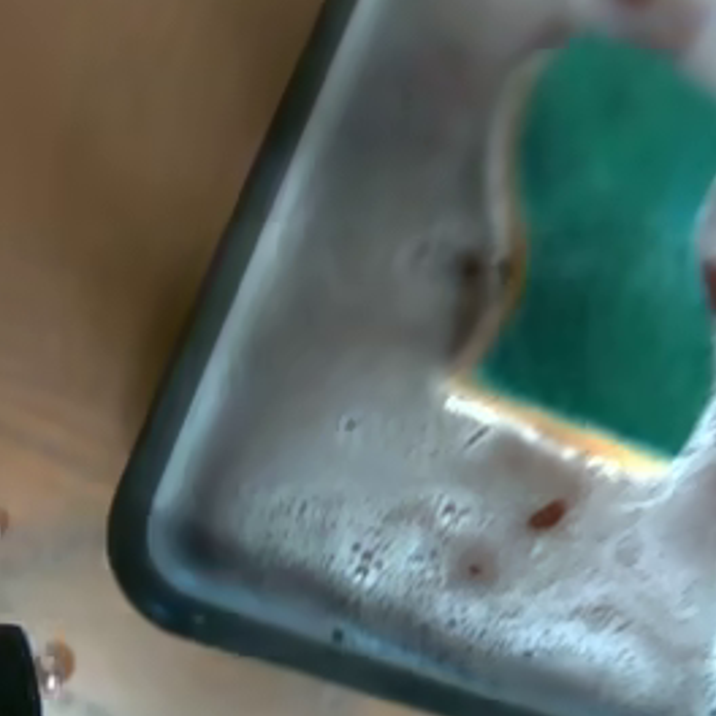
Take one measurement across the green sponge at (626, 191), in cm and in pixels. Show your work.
Real size ≈ 11.3 cm
Endpoints: (587, 426), (650, 49)
Size in pixels = √((650 - 587)² + (426 - 49)²) = 382 px
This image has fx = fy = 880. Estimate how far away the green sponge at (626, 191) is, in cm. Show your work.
Distance from the camera = focal length · real size / size in pixels = 880 · 11.3 / 382 = 26.0 cm
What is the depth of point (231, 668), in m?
0.234
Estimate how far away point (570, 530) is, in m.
0.252
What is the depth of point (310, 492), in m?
0.237
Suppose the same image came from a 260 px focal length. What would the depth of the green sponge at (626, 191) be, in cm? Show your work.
Distance from the camera = focal length · real size / size in pixels = 260 · 11.3 / 382 = 7.7 cm
